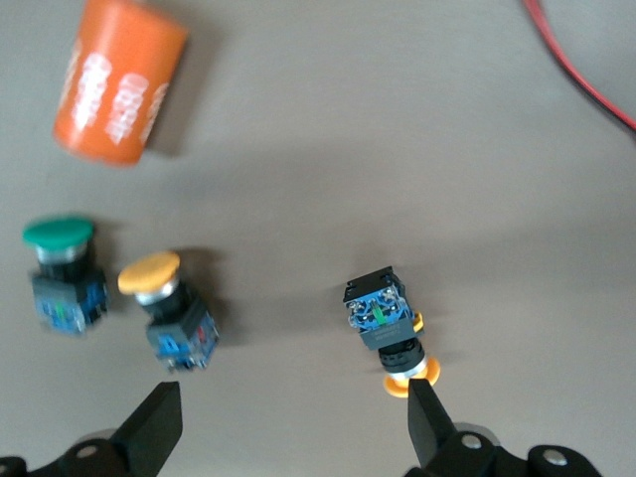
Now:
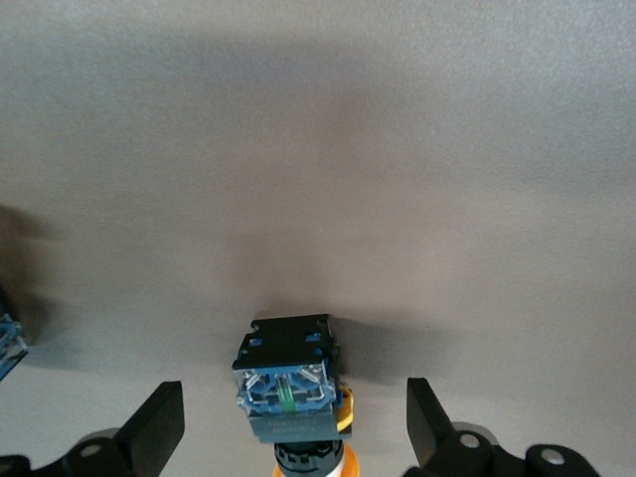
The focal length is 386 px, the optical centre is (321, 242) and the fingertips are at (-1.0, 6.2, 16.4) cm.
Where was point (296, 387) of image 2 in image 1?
[382, 305]
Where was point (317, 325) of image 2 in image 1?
[386, 271]
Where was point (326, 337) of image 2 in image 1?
[393, 277]
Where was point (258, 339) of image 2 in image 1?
[354, 287]
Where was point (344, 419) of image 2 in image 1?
[417, 324]
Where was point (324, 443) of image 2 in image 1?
[408, 342]
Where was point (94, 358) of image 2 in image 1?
[258, 333]
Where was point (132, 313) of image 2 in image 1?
[277, 297]
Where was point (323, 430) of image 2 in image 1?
[405, 331]
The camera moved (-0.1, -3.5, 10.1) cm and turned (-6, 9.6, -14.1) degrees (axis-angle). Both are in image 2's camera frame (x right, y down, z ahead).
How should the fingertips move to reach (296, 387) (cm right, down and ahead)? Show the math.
Same point in image 1: (382, 305)
Lens distortion: small
With the camera's turn undone = (382, 305) rotated by (6, -9.6, 14.1) degrees = (305, 269)
Shift in y = 269 − 387 = -118 px
Pixels from centre = 269 − 242 = 27 px
Depth = (focal length × move down − pixels from centre × move ahead) / shift = (386 × (-3.5) − 27 × 10.1) / (-118) = (-1351 − 272.7) / (-118) = -1623.7 / (-118) = 13.8 cm
Right of the camera = (x − centre x) × depth / focal length = (296 − 321) × 13.8 / 386 = -0.9 cm
Down from the camera = (y − centre y) × depth / focal length = (387 − 242) × 13.8 / 386 = 5.2 cm
From the fingertips = (right, down, depth) − fingertips = (-0.9, 5.2, 13.8) − (-1.0, 6.2, 16.4) = (0.1, -1.0, -2.6) cm
Would the fingertips close on that exact spot? maybe
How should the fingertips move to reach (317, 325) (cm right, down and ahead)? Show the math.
Same point in image 1: (386, 271)
Lens distortion: small
With the camera's turn undone = (386, 271) rotated by (6, -9.6, 14.1) degrees = (317, 238)
Shift in y = 238 − 325 = -87 px
Pixels from centre = 238 − 242 = -4 px
Depth = (focal length × move down − pixels from centre × move ahead) / shift = (386 × (-3.5) − (-4) × 10.1) / (-87) = (-1351 − (-40.4)) / (-87) = -1310.6 / (-87) = 15.1 cm
Right of the camera = (x − centre x) × depth / focal length = (317 − 321) × 15.1 / 386 = -0.2 cm
Down from the camera = (y − centre y) × depth / focal length = (325 − 242) × 15.1 / 386 = 3.2 cm
From the fingertips = (right, down, depth) − fingertips = (-0.2, 3.2, 15.1) − (-1.0, 6.2, 16.4) = (0.8, -3.0, -1.3) cm
Would the fingertips close on that exact spot? no
